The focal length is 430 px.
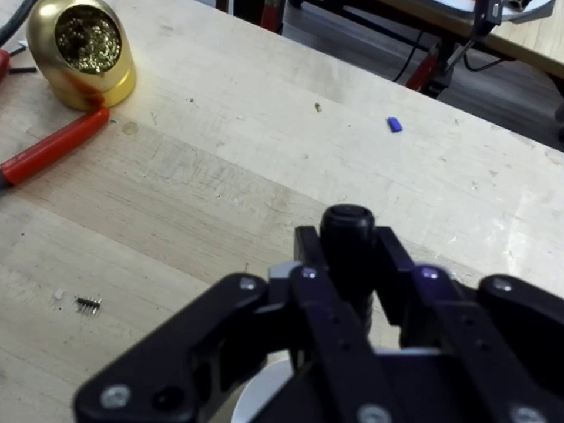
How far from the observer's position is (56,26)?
277 millimetres

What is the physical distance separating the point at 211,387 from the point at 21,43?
0.361 metres

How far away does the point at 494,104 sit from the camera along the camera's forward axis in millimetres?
1570

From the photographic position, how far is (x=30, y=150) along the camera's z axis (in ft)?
0.984

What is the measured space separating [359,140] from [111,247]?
0.686 feet

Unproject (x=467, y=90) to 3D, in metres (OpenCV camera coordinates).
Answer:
(0.668, -0.439, 1.582)

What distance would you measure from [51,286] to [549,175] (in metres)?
0.393

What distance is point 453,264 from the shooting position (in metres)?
0.326

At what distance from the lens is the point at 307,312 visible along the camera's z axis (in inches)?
4.00

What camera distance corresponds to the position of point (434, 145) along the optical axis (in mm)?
362

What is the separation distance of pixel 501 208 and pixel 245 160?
20.7 cm

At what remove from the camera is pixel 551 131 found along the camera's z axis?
61.27 inches

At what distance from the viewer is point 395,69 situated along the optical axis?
1570mm

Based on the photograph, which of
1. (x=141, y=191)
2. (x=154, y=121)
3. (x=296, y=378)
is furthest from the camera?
(x=154, y=121)

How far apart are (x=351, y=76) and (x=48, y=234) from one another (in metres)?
0.273

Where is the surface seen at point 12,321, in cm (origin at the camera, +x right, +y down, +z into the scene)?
(-17.4, 7.1, 27.2)

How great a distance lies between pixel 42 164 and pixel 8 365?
0.136 metres

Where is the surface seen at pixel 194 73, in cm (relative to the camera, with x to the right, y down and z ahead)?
(-7.3, -11.5, 35.8)

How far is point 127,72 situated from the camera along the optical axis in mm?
324

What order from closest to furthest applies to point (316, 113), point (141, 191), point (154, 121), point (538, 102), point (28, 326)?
point (28, 326) → point (141, 191) → point (154, 121) → point (316, 113) → point (538, 102)

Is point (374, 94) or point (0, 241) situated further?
point (374, 94)

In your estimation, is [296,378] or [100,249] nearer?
[296,378]

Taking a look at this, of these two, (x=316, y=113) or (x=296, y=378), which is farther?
(x=316, y=113)
